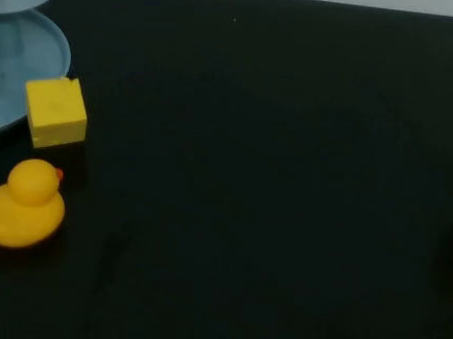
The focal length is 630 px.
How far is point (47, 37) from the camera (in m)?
0.462
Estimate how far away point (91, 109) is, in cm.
42.1
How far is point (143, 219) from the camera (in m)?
0.360
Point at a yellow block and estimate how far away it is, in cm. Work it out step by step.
Pixel: (55, 106)
Edges: (51, 80), (61, 144)
Span in pixels = sqrt((61 - 51)**2 + (144 - 80)**2) = 65 px
Real span ~ 4.0 cm
Depth = focal length * real span / span in pixels = 630 * 4.0 / 65 = 38.8 cm
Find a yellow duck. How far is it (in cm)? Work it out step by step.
Pixel: (21, 213)
Edges: (3, 184), (53, 231)
Span in pixels = sqrt((53 - 3)**2 + (231 - 184)**2) = 69 px
Real span ~ 3.7 cm
Depth = focal length * real span / span in pixels = 630 * 3.7 / 69 = 33.8 cm
